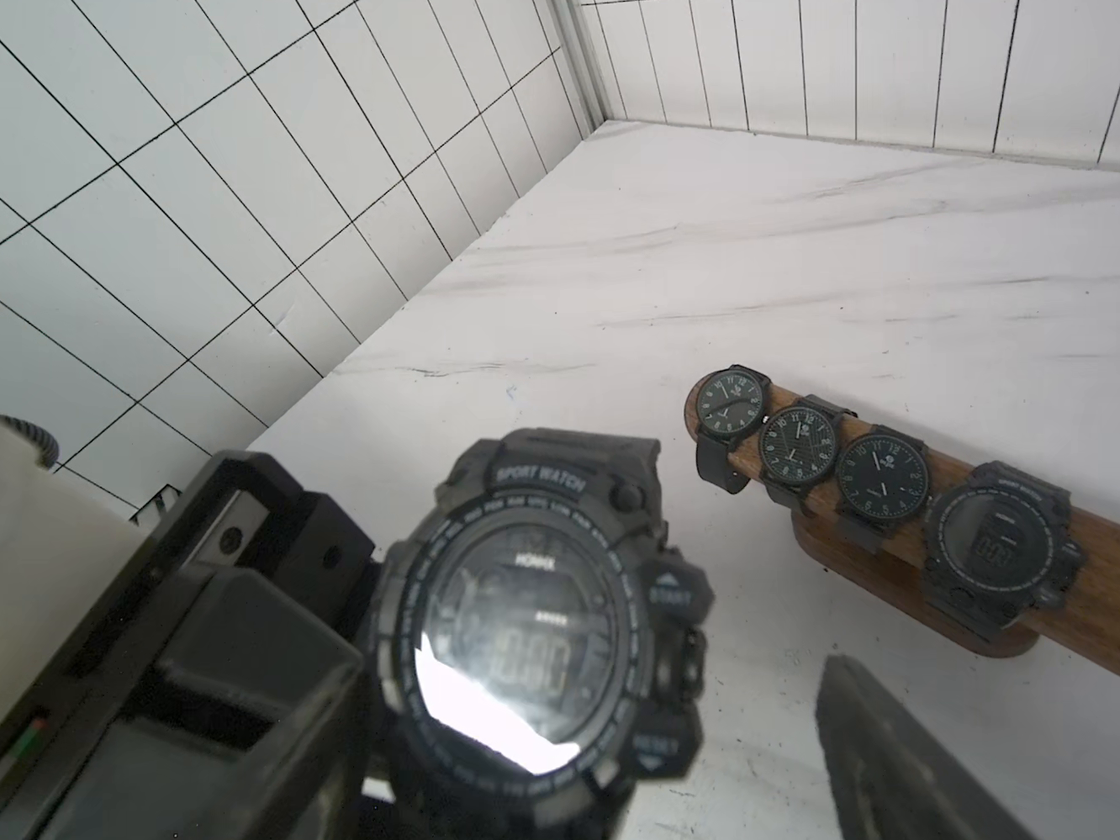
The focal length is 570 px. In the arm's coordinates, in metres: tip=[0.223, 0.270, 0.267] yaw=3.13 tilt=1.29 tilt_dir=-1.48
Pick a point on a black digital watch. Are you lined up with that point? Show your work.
Black digital watch: at (532, 637)
Going straight down, the gripper lands at: (593, 693)
Gap right in the image ≈ -0.002 m
Gap up in the image ≈ 0.000 m
Image right, in the arm's axes = (cos(yaw), sin(yaw)) = (cos(3.13), sin(3.13)) = (-1.000, 0.012)
Image up, in the arm's axes = (-sin(yaw), cos(yaw)) = (-0.012, -1.000)
Move = gap right × image right + gap up × image up = -0.002 × (-1.000, 0.012) + 0.000 × (-0.012, -1.000) = (0.002, 0.000) m
New position = tip + move = (0.223, 0.270) + (0.002, 0.000) = (0.225, 0.270) m
Length of the move = √(0.002² + 0.000²) = 0.002 m
Lined up (within 0.02 m)? 0.002 < 0.02, so yes
